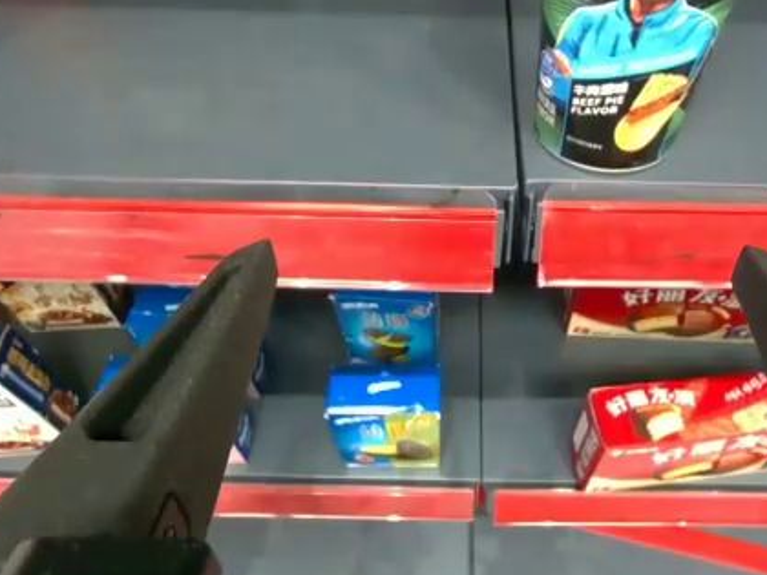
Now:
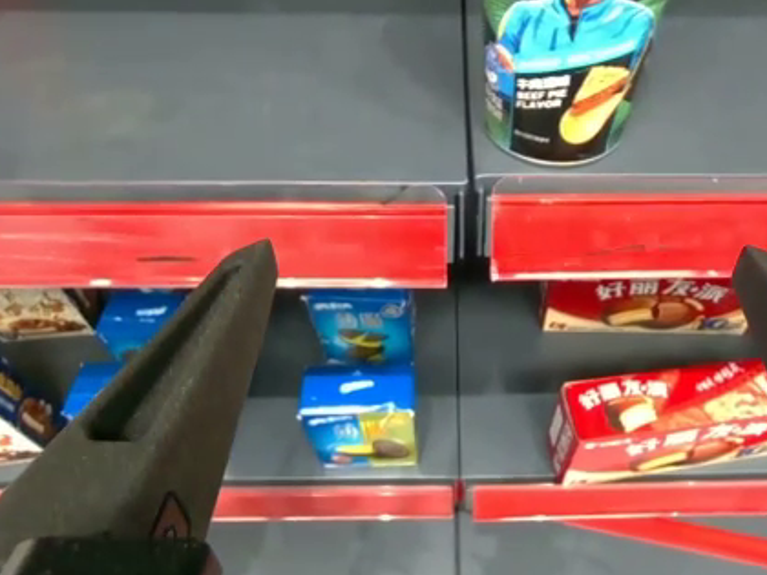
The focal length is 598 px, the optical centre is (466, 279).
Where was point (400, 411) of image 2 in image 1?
[427, 413]
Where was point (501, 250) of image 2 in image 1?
[549, 256]
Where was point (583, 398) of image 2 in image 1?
[610, 405]
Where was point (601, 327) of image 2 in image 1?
[626, 333]
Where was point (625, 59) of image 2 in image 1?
[685, 67]
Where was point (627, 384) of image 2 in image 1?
[654, 391]
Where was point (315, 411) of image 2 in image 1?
[341, 410]
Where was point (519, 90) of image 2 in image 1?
[575, 96]
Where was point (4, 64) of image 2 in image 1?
[55, 60]
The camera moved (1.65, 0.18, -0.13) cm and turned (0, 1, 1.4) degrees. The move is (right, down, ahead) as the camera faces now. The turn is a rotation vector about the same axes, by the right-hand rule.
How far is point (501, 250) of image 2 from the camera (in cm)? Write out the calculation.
In image 1: (549, 256)
Lens distortion: small
Corrected for the turn = (549, 256) rotated by (0, -1, -1.4) degrees = (538, 254)
Parallax in x = 538 − 501 = 37 px
Pixels from centre = 538 − 466 = 72 px
Depth = (focal length × move right − pixels from centre × move ahead) ÷ parallax = (598 × 1.65 − 72 × (-0.13)) ÷ 37 = (986.7 − (-9.36)) ÷ 37 = 996.06 ÷ 37 = 26.9 cm
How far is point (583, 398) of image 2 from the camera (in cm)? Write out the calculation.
In image 1: (610, 405)
Lens distortion: small
Corrected for the turn = (610, 405) rotated by (0, -1, -1.4) degrees = (602, 401)
Parallax in x = 602 − 583 = 19 px
Pixels from centre = 602 − 466 = 136 px
Depth = (focal length × move right − pixels from centre × move ahead) ÷ parallax = (598 × 1.65 − 136 × (-0.13)) ÷ 19 = (986.7 − (-17.68)) ÷ 19 = 1004.38 ÷ 19 = 52.9 cm
